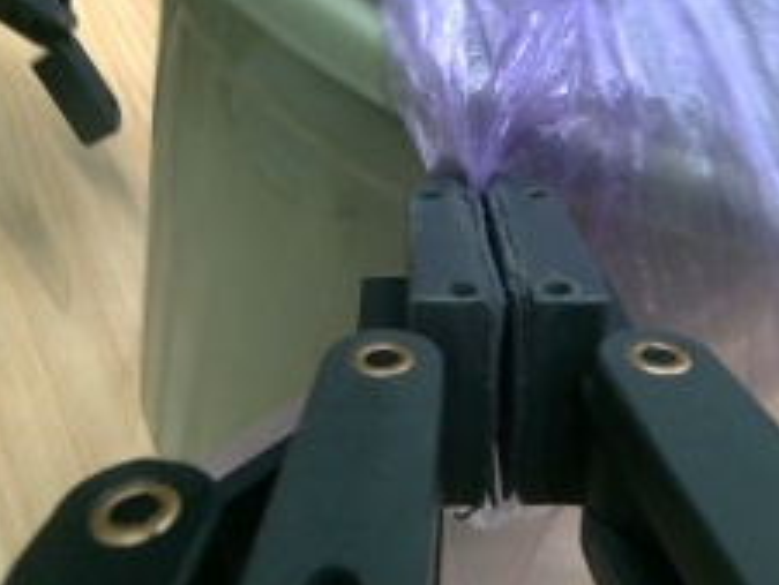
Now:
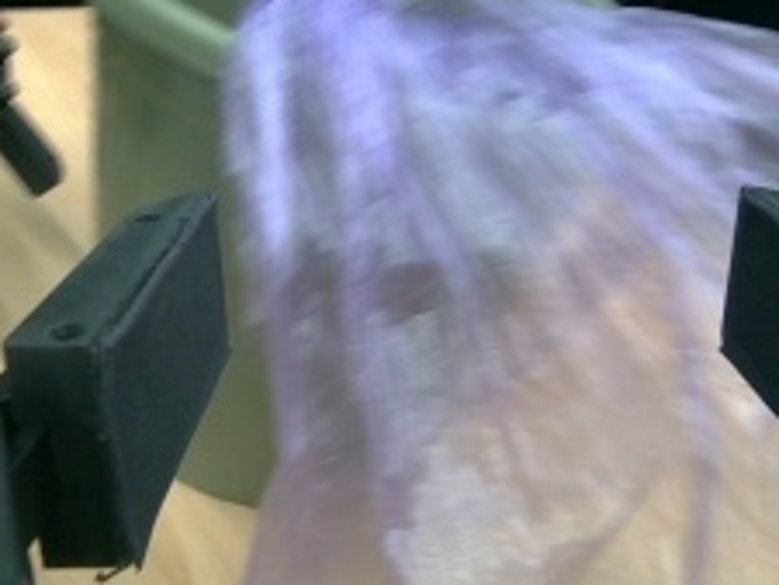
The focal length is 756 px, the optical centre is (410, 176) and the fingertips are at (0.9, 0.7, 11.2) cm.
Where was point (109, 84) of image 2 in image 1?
[174, 35]
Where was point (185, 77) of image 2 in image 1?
[270, 49]
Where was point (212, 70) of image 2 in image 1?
[311, 52]
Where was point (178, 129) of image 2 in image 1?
[257, 118]
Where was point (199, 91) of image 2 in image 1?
[285, 70]
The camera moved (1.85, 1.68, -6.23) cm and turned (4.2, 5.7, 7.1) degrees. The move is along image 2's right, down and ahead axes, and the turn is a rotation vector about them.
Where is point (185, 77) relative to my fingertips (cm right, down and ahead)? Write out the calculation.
In image 1: (270, 49)
Lens distortion: small
Corrected for the turn = (270, 49) rotated by (-4.2, -5.7, -7.1) degrees = (181, 126)
Parallax in y = 126 - 77 = 49 px
Pixels from centre = 126 - 176 = -50 px
Depth = (focal length · move down - pixels from centre · move ahead) / parallax = (756 · 1.68 - (-50) · (-6.23)) / 49 = (1270.08 - 311.5) / 49 = 958.58 / 49 = 19.6 cm
Right of the camera = (x - centre x) · depth / focal length = (185 - 410) · 19.6 / 756 = -5.8 cm
Down from the camera = (y - centre y) · depth / focal length = (77 - 176) · 19.6 / 756 = -2.6 cm
From the fingertips = (right, down, depth) - fingertips = (-5.8, -2.6, 19.6) - (0.9, 0.7, 11.2) = (-6.7, -3.3, 8.4) cm
Would closing now pinch that exact spot? no
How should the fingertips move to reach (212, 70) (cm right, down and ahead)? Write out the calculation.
In image 1: (311, 52)
Lens distortion: small
Corrected for the turn = (311, 52) rotated by (-4.2, -5.7, -7.1) degrees = (223, 124)
Parallax in y = 124 - 70 = 54 px
Pixels from centre = 124 - 176 = -52 px
Depth = (focal length · move down - pixels from centre · move ahead) / parallax = (756 · 1.68 - (-52) · (-6.23)) / 54 = (1270.08 - 323.96) / 54 = 946.12 / 54 = 17.5 cm
Right of the camera = (x - centre x) · depth / focal length = (212 - 410) · 17.5 / 756 = -4.6 cm
Down from the camera = (y - centre y) · depth / focal length = (70 - 176) · 17.5 / 756 = -2.5 cm
From the fingertips = (right, down, depth) - fingertips = (-4.6, -2.5, 17.5) - (0.9, 0.7, 11.2) = (-5.5, -3.2, 6.3) cm
Would closing now pinch that exact spot? no
